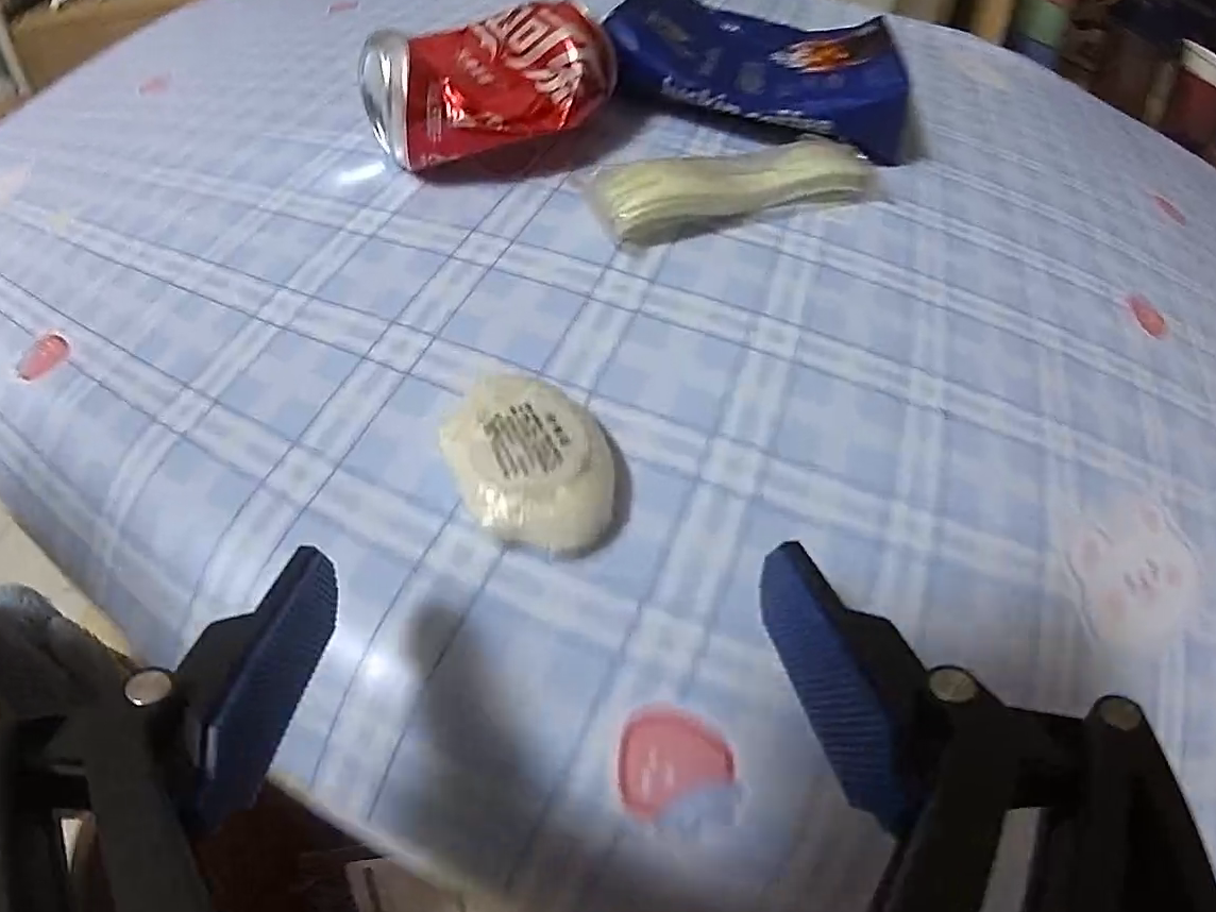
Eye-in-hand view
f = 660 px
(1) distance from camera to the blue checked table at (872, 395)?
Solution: 180 mm
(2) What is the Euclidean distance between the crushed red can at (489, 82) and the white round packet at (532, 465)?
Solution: 163 mm
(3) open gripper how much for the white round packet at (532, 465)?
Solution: 51 mm
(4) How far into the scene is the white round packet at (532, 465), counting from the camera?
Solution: 154 mm
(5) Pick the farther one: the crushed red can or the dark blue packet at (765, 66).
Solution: The dark blue packet
